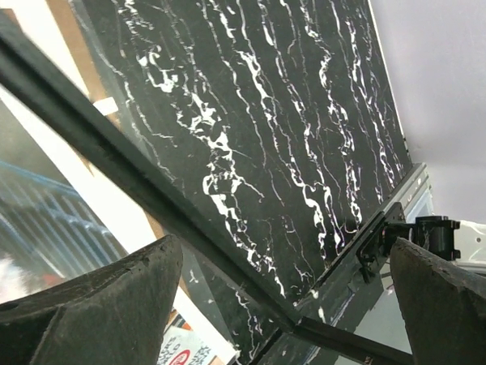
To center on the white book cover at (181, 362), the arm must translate left.
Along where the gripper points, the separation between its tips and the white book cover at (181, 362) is 12 millimetres.
